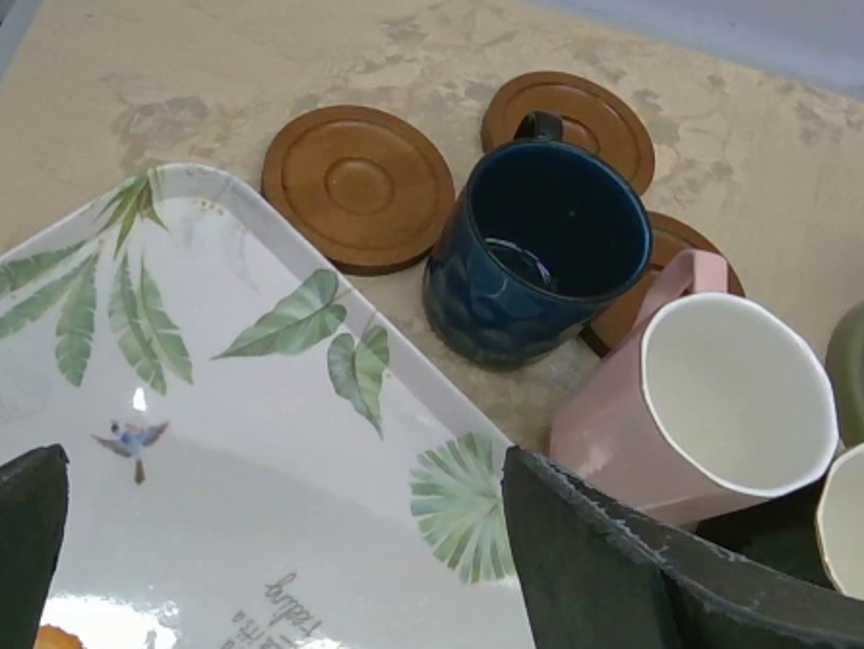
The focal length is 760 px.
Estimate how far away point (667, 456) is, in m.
0.274
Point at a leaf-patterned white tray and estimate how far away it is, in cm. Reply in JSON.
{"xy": [287, 593], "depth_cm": 32.6}
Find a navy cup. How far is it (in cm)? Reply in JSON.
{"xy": [547, 237], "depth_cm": 39.6}
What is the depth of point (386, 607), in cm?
33.0
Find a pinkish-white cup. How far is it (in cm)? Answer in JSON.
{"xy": [706, 419], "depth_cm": 32.4}
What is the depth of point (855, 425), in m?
0.411
